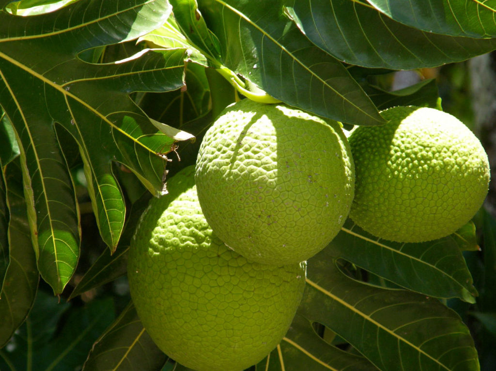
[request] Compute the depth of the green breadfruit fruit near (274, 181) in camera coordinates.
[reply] Looks like 65.5 cm.
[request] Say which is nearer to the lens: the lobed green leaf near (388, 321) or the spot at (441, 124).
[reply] Closer: the spot at (441, 124)
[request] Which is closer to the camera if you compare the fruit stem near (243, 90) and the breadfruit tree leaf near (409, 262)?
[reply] Looks like the fruit stem.
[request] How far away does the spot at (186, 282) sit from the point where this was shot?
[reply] 71.7 cm or so.
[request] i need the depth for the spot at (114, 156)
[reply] That's 72.8 cm.
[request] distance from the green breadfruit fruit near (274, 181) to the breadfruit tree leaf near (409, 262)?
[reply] Estimated: 27.6 cm.
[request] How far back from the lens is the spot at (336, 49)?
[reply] Roughly 69.9 cm from the viewpoint.
